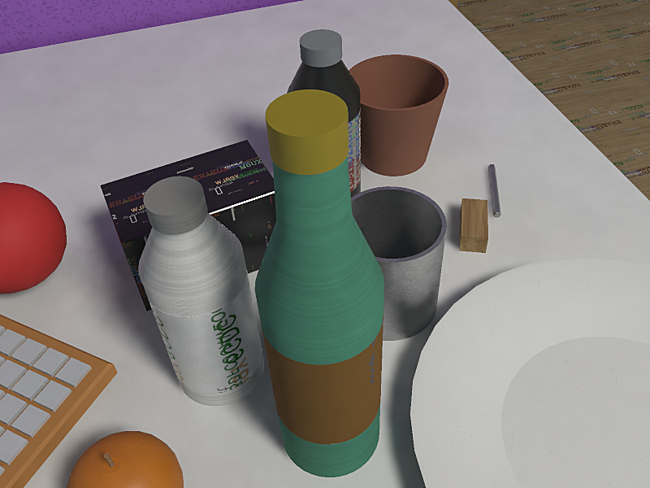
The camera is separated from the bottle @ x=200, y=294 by 0.34 metres.
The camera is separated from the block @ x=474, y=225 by 0.50 metres.
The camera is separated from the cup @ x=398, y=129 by 0.52 metres.
